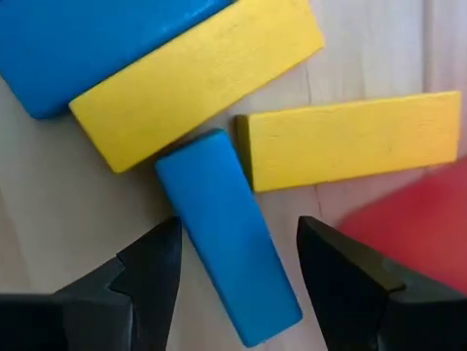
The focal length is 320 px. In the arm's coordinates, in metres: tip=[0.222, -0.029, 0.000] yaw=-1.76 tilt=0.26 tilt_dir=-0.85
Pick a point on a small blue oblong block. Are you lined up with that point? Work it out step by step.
Small blue oblong block: at (228, 235)
Spot straight below the gripper: (239, 230)
Gap right in the image ~ -0.007 m
Gap up in the image ~ 0.003 m
Image right, in the arm's axes = (cos(yaw), sin(yaw)) = (cos(-1.76), sin(-1.76)) = (-0.188, -0.982)
Image up, in the arm's axes = (-sin(yaw), cos(yaw)) = (0.982, -0.188)
Move = gap right * image right + gap up * image up = -0.007 * (-0.188, -0.982) + 0.003 * (0.982, -0.188) = (0.004, 0.006) m
New position = tip + move = (0.222, -0.029) + (0.004, 0.006) = (0.226, -0.023) m
Length of the move = sqrt(0.004**2 + 0.006**2) = 0.007 m
Lined up (within 0.02 m)? 0.007 < 0.02, so yes
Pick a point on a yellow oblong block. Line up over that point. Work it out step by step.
Yellow oblong block: at (199, 83)
Spot straight below the gripper: (239, 230)
Gap right in the image ~ -0.014 m
Gap up in the image ~ 0.047 m
Image right, in the arm's axes = (cos(yaw), sin(yaw)) = (cos(-1.76), sin(-1.76)) = (-0.188, -0.982)
Image up, in the arm's axes = (-sin(yaw), cos(yaw)) = (0.982, -0.188)
Move = gap right * image right + gap up * image up = -0.014 * (-0.188, -0.982) + 0.047 * (0.982, -0.188) = (0.049, 0.005) m
New position = tip + move = (0.222, -0.029) + (0.049, 0.005) = (0.271, -0.024) m
Length of the move = sqrt(0.049**2 + 0.005**2) = 0.049 m
Lined up before the move (within 0.02 m)? 0.049 >= 0.02, so no
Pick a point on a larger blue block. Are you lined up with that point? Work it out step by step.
Larger blue block: at (77, 44)
Spot straight below the gripper: (239, 230)
Gap right in the image ~ -0.047 m
Gap up in the image ~ 0.056 m
Image right, in the arm's axes = (cos(yaw), sin(yaw)) = (cos(-1.76), sin(-1.76)) = (-0.188, -0.982)
Image up, in the arm's axes = (-sin(yaw), cos(yaw)) = (0.982, -0.188)
Move = gap right * image right + gap up * image up = -0.047 * (-0.188, -0.982) + 0.056 * (0.982, -0.188) = (0.064, 0.036) m
New position = tip + move = (0.222, -0.029) + (0.064, 0.036) = (0.286, 0.007) m
Length of the move = sqrt(0.064**2 + 0.036**2) = 0.073 m
Lined up (within 0.02 m)? 0.073 >= 0.02, so no
